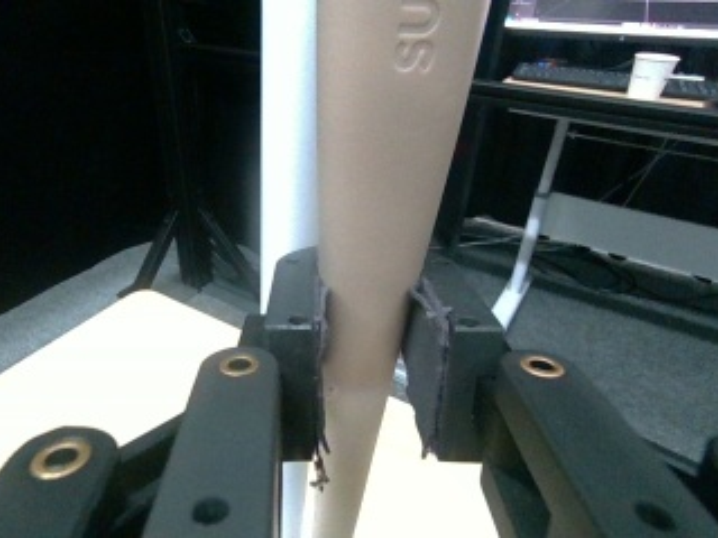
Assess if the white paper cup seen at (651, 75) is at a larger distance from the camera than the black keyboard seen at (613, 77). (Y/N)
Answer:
N
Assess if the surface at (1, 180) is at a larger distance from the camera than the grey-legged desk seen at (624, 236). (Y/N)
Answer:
N
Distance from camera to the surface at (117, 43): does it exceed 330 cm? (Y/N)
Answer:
N
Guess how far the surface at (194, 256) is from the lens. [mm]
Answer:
About 1612 mm
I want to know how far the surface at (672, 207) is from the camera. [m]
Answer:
About 1.662 m
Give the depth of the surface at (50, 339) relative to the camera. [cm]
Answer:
About 134.9 cm
